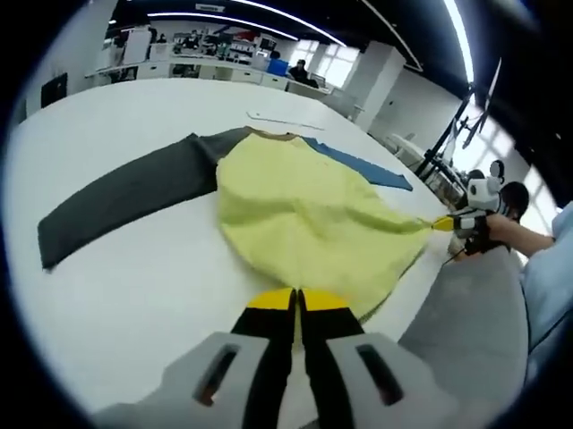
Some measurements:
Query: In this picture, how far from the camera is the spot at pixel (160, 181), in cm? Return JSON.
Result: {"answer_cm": 19.9}
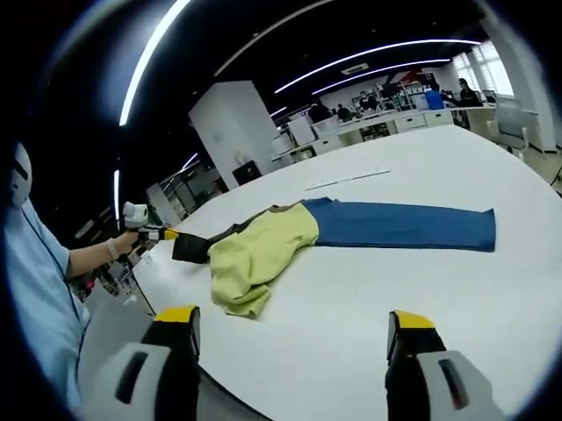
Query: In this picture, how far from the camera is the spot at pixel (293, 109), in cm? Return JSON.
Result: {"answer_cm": 530.8}
